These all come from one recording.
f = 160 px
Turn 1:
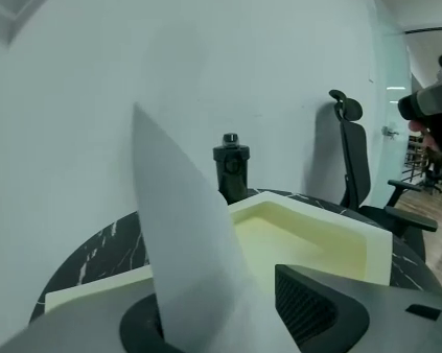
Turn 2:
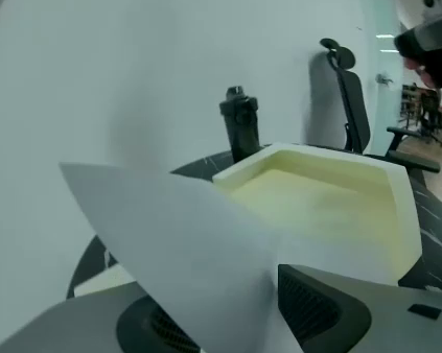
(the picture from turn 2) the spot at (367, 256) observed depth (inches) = 5.9
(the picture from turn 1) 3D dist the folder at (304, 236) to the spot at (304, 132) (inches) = 29.4
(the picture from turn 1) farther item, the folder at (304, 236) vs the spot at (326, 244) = folder at (304, 236)
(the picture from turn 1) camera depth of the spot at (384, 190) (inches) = 41.0
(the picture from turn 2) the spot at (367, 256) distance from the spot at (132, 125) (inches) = 31.4
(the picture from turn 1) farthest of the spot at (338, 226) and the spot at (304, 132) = spot at (304, 132)
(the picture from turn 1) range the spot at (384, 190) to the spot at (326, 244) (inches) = 60.7
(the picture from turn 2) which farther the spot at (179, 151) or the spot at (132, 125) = spot at (179, 151)
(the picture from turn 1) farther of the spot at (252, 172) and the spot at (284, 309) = spot at (252, 172)
